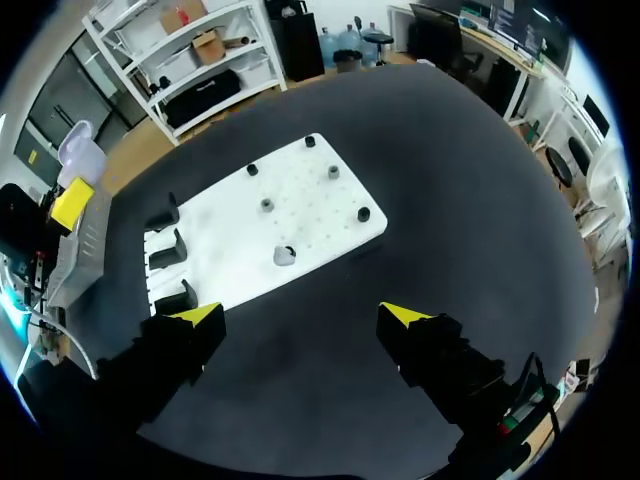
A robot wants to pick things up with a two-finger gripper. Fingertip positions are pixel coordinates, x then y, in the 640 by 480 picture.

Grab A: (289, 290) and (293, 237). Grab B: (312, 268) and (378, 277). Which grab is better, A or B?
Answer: A

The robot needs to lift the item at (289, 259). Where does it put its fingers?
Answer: [[274, 279], [304, 250]]

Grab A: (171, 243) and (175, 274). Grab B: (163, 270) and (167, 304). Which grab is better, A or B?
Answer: A

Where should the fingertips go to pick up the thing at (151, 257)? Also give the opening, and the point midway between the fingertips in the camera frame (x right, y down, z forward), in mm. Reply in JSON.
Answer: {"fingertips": [[172, 244], [175, 273]], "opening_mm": 40, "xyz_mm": [-161, 31, 218]}

